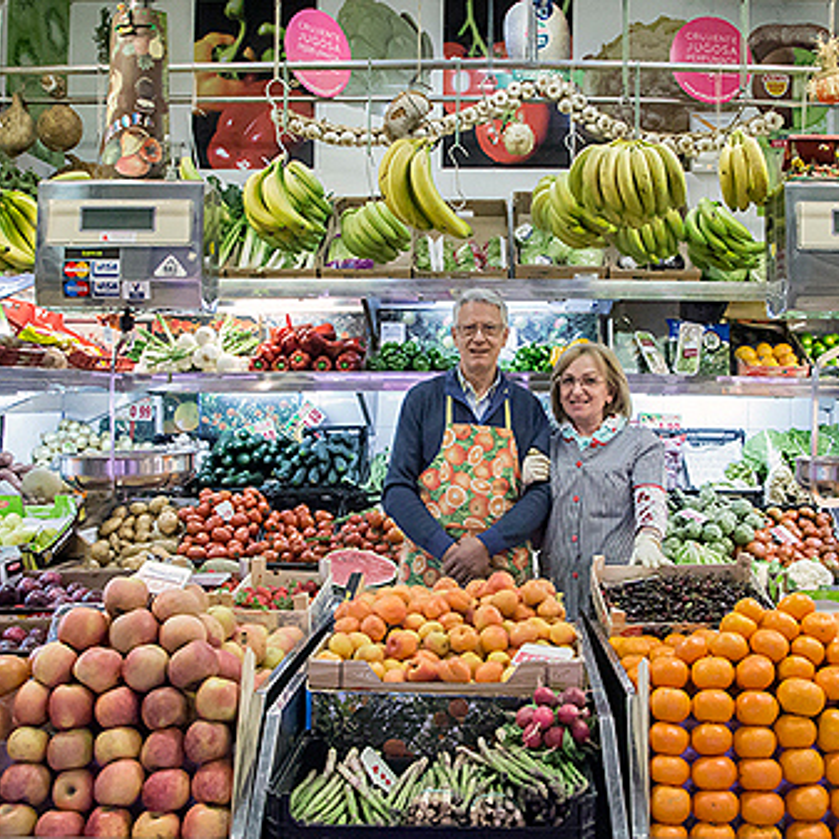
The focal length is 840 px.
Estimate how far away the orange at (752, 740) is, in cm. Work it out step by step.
Endpoints: (733, 742), (776, 742)
Physical size ≈ 8.9 cm
Apparent size = 776 - 733 = 43 px
Distance from the camera = focal length * physical size / apparent size = 840 * 8.9 / 43 = 173.9 cm
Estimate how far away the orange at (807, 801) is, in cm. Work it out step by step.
Endpoints: (784, 802), (829, 802)
Physical size ≈ 8.9 cm
Apparent size = 829 - 784 = 45 px
Distance from the camera = focal length * physical size / apparent size = 840 * 8.9 / 45 = 166.1 cm
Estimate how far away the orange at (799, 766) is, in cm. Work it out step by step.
Endpoints: (779, 764), (824, 764)
Physical size ≈ 9.1 cm
Apparent size = 824 - 779 = 45 px
Distance from the camera = focal length * physical size / apparent size = 840 * 9.1 / 45 = 169.9 cm
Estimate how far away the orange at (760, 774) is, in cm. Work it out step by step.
Endpoints: (738, 775), (782, 775)
Physical size ≈ 9.1 cm
Apparent size = 782 - 738 = 44 px
Distance from the camera = focal length * physical size / apparent size = 840 * 9.1 / 44 = 173.7 cm
